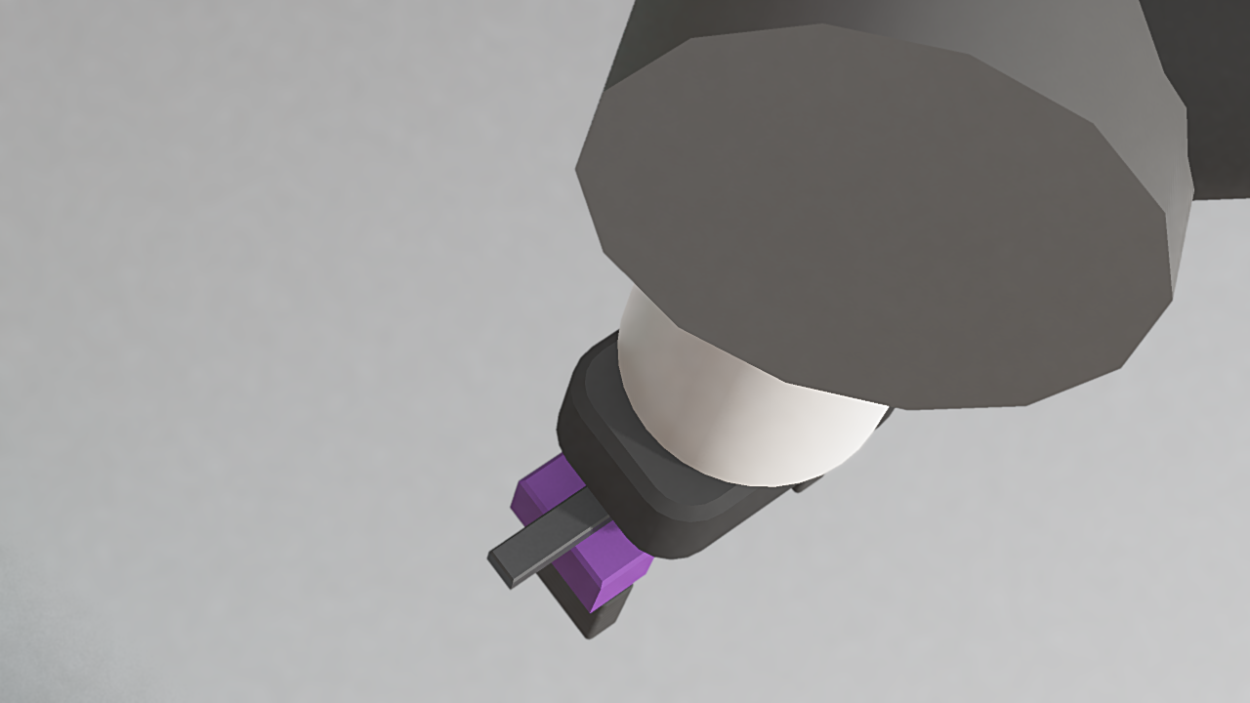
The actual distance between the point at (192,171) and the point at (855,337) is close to 1.73 meters.
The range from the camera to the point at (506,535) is 1.92 meters.
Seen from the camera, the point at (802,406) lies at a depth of 0.50 meters.
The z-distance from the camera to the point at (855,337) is 0.41 meters.
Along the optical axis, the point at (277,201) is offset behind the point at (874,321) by 1.68 meters.
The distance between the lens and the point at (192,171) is 2.10 meters.
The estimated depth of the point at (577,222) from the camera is 2.08 meters.
